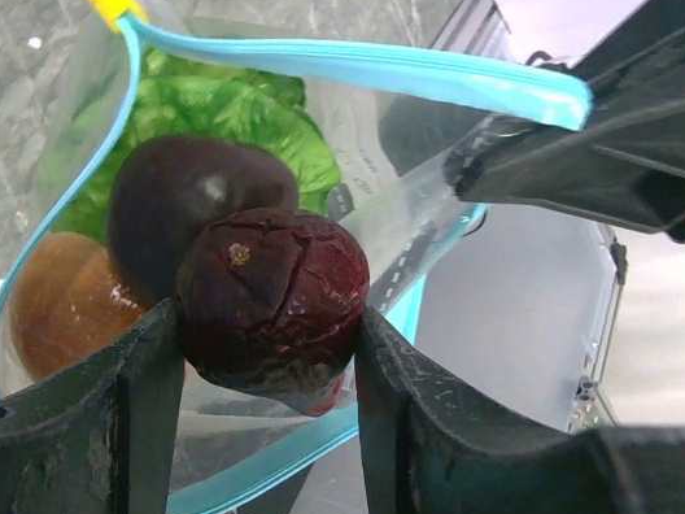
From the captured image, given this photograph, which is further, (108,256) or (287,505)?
(287,505)

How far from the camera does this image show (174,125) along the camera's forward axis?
0.184 m

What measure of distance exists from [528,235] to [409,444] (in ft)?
2.343

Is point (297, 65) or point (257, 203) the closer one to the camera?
point (297, 65)

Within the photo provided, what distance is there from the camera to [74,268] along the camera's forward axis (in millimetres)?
165

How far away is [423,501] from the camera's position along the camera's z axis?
0.068m

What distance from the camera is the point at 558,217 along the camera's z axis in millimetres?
825

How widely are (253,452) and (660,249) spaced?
1164mm

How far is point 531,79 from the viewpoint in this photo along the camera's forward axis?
0.442ft

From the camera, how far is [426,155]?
168 millimetres

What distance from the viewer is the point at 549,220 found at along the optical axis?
2.626 ft

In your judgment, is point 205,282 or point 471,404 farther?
point 205,282

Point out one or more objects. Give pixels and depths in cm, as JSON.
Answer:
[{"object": "dark avocado", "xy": [168, 190], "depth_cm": 15.2}, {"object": "dark red fruit", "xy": [274, 287], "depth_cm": 12.3}]

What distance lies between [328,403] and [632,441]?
0.119 meters

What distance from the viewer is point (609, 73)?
15.0 centimetres

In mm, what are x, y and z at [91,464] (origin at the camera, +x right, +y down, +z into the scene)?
(-33, 27, 72)

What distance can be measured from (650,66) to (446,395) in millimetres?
112

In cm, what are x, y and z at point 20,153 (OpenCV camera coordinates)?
(-18.1, -5.8, 29.8)
